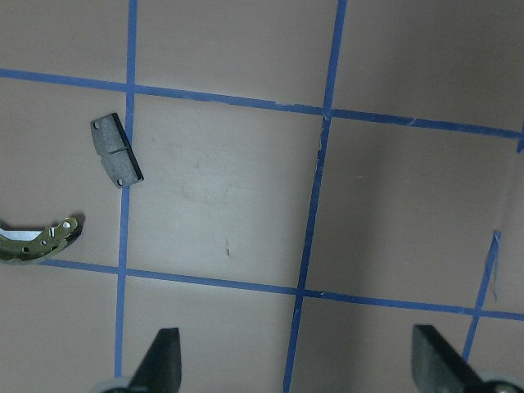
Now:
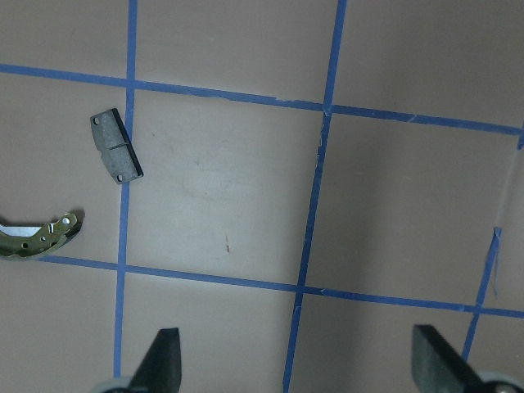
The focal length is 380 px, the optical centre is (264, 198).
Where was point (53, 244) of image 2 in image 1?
[54, 248]
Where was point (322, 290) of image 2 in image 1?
[321, 293]
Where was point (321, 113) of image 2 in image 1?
[320, 117]
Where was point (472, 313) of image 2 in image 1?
[471, 316]
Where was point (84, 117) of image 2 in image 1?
[84, 121]
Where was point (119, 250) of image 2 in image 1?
[120, 254]
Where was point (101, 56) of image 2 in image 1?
[100, 60]
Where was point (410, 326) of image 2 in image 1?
[410, 327]
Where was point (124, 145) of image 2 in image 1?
[125, 149]
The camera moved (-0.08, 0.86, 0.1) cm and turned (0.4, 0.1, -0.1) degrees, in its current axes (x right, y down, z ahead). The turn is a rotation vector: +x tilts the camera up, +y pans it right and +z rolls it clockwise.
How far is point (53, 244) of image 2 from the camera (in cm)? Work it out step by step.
Match in image 1: (54, 248)
Lens distortion: small
Without the rotation = (54, 248) rotated by (-0.4, -0.1, 0.1) degrees = (53, 250)
Shift in y = 250 - 244 = 6 px, too small to triangulate
Depth by eye ~ 47.7 cm
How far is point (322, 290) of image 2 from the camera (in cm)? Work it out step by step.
Match in image 1: (321, 293)
Lens distortion: small
Without the rotation = (321, 293) rotated by (-0.4, -0.1, 0.1) degrees = (320, 296)
Shift in y = 296 - 290 = 6 px, too small to triangulate
Depth by eye ~ 50.9 cm
